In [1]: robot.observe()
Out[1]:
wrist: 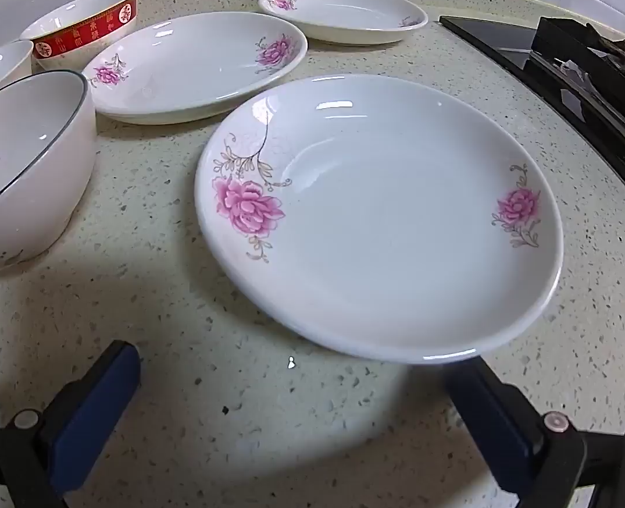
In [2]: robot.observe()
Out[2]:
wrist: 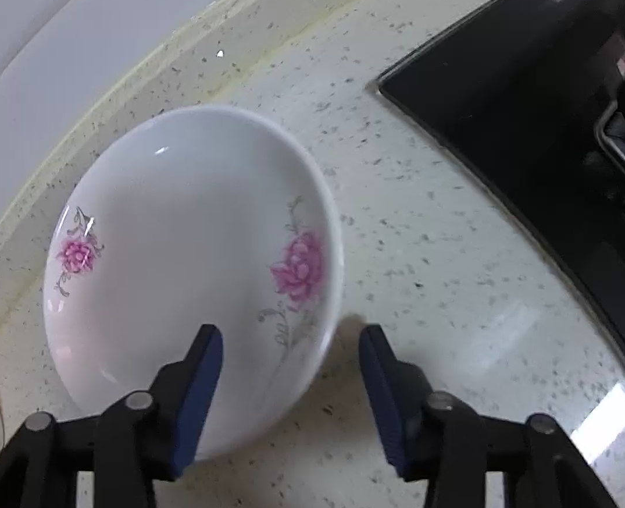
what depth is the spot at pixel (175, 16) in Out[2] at Around 5.5 inches.
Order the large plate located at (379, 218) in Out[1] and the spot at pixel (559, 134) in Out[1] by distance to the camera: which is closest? The large plate located at (379, 218) in Out[1].
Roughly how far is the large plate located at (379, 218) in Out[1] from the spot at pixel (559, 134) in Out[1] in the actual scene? Around 7.8 inches.
